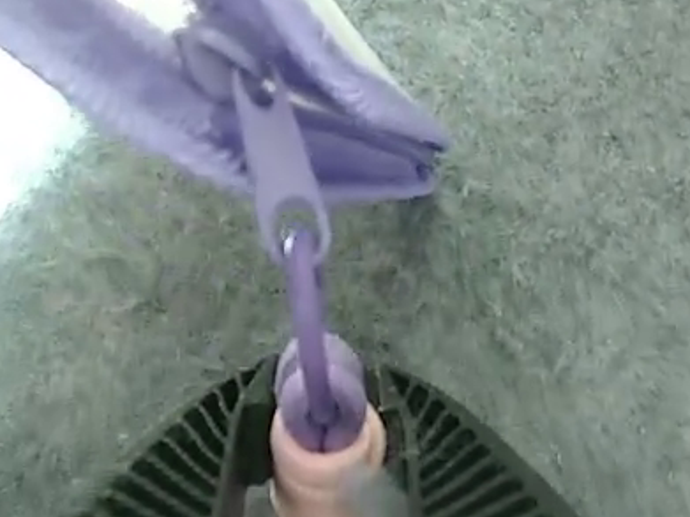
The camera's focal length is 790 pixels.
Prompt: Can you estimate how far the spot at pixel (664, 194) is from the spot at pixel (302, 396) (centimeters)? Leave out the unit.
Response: 21.7

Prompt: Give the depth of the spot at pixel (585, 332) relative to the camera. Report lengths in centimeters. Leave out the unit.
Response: 26.7

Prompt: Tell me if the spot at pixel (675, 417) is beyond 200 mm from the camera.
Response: yes

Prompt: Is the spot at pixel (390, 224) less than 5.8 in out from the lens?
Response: no

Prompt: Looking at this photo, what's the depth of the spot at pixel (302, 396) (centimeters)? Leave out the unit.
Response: 11.8

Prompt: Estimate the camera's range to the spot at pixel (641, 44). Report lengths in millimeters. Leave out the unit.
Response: 314

